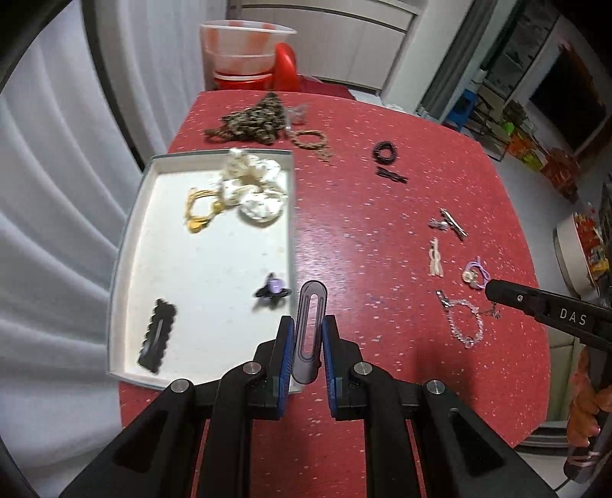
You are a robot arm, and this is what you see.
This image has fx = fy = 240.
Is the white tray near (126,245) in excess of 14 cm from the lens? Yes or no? Yes
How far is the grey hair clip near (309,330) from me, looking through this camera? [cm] 12.4 cm
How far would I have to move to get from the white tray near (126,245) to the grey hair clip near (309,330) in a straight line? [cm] 24.4 cm
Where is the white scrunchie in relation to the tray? The white scrunchie is in the tray, near its top right corner.
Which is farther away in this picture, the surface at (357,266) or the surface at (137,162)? The surface at (137,162)
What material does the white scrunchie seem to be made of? Fabric
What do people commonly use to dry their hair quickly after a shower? A hair dryer
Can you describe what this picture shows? A black gripper holds a grey clip over a speckled red table, with hair accessories spread around and inside a white tray.
